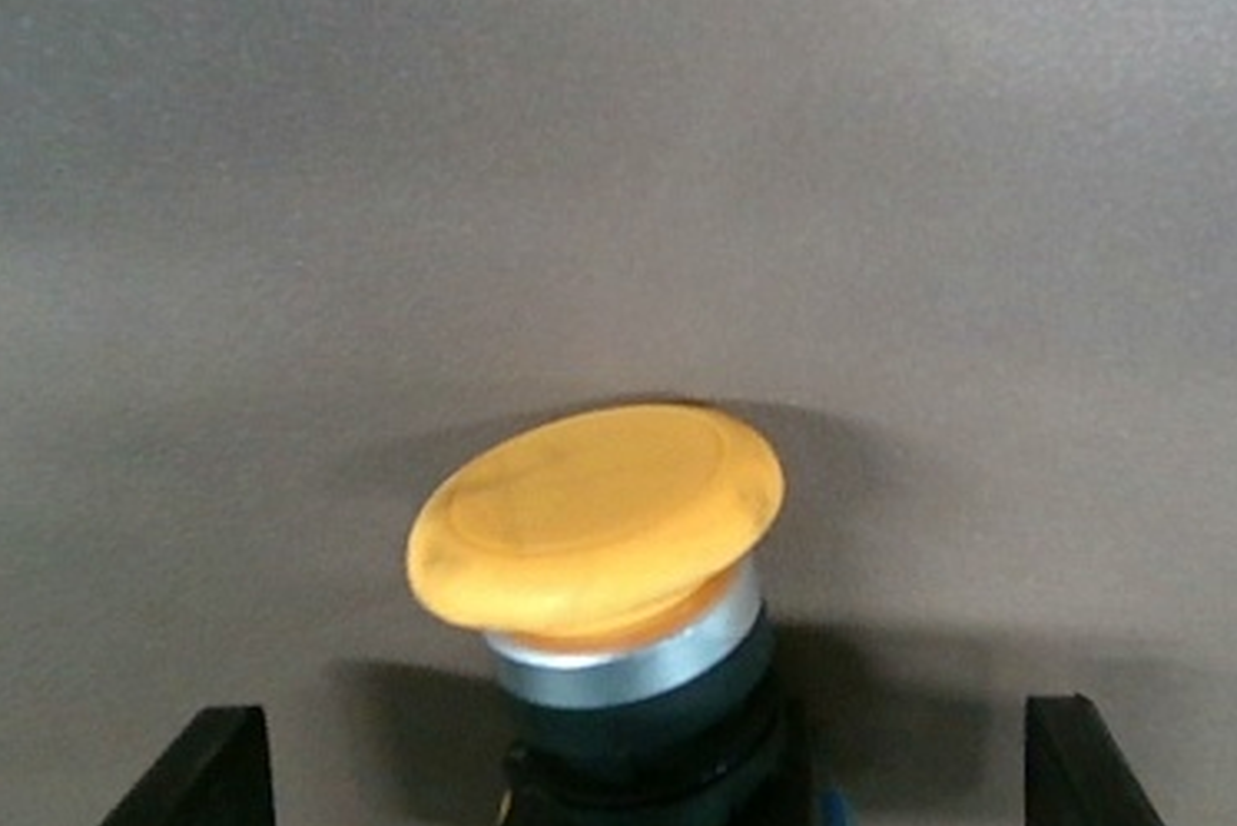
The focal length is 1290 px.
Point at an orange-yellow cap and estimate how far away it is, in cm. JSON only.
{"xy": [605, 525], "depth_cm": 12.8}
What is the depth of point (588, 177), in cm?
14.3
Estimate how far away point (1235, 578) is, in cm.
15.1
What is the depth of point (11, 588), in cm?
15.9
